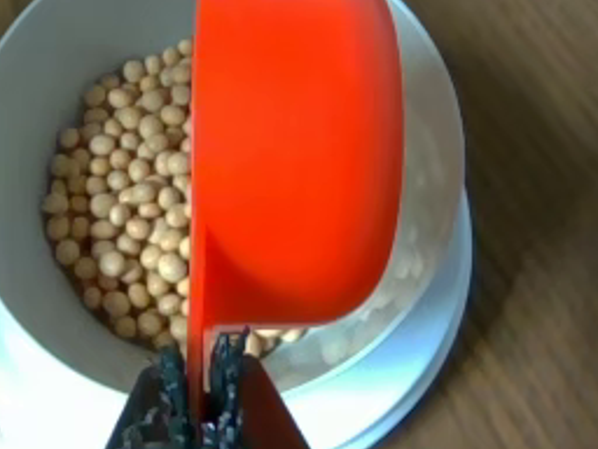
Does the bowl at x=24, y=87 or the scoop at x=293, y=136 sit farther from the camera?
the bowl
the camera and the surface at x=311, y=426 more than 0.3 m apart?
no
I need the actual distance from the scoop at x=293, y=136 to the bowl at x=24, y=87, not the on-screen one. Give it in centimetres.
around 12.7 cm
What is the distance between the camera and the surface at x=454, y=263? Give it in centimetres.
around 21.7 cm
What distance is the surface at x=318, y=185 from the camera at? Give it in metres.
around 0.091 m
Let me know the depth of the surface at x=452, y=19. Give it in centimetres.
around 27.4 cm
